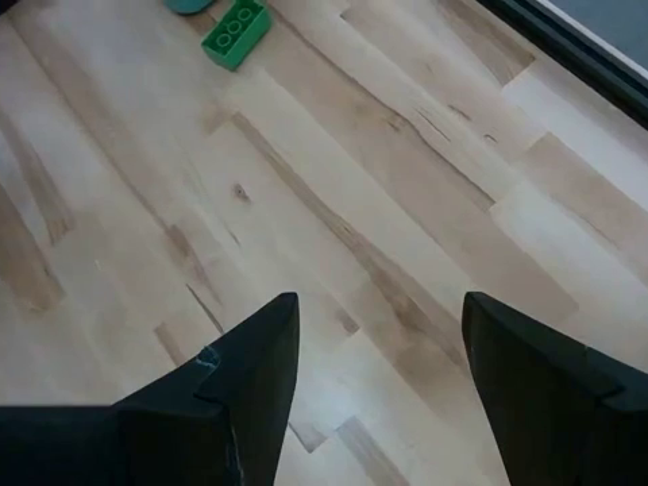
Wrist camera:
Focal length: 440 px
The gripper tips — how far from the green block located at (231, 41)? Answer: 37.4 centimeters.
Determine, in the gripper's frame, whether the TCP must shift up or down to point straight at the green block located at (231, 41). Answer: Up.
